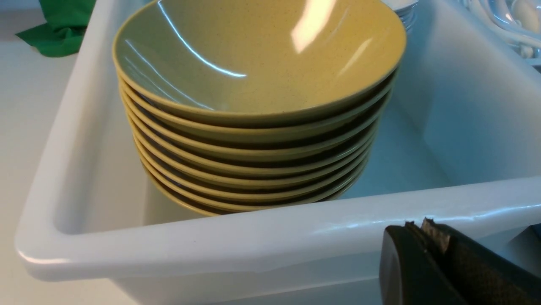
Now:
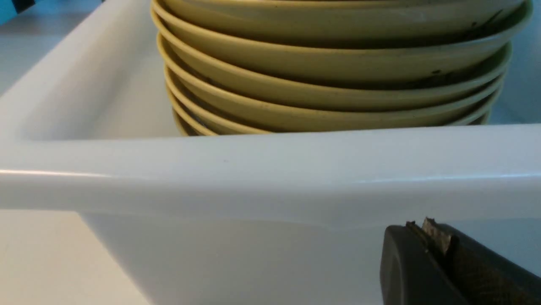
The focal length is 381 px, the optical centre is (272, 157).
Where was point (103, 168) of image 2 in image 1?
[139, 249]
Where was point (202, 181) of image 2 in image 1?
[196, 251]
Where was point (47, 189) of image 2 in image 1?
[109, 265]
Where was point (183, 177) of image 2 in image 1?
[185, 250]
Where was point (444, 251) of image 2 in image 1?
on the gripper
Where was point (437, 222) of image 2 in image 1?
on the gripper
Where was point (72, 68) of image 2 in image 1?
[75, 147]
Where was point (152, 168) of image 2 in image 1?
[167, 246]
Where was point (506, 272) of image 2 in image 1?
on the gripper
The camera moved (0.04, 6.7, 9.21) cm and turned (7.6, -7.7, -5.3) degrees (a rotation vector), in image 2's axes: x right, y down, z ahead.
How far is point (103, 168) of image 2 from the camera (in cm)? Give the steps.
Match in image 1: (139, 249)
Lens distortion: small
Corrected for the turn = (139, 249) rotated by (-7.6, 7.7, 5.3) degrees = (180, 289)
Disparity in y = 289 - 168 = 121 px
Pixels from centre = 289 - 157 = 132 px
Depth = (focal length × move down - pixels from centre × move ahead) / disparity = (381 × 6.7 - 132 × 9.21) / 121 = (2552.7 - 1215.72) / 121 = 1336.98 / 121 = 11.0 cm
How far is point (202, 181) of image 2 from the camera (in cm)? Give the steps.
Match in image 1: (196, 251)
Lens distortion: small
Corrected for the turn = (196, 251) rotated by (-7.6, 7.7, 5.3) degrees = (235, 299)
Disparity in y = 299 - 181 = 118 px
Pixels from centre = 299 - 157 = 142 px
Depth = (focal length × move down - pixels from centre × move ahead) / disparity = (381 × 6.7 - 142 × 9.21) / 118 = (2552.7 - 1307.82) / 118 = 1244.88 / 118 = 10.5 cm
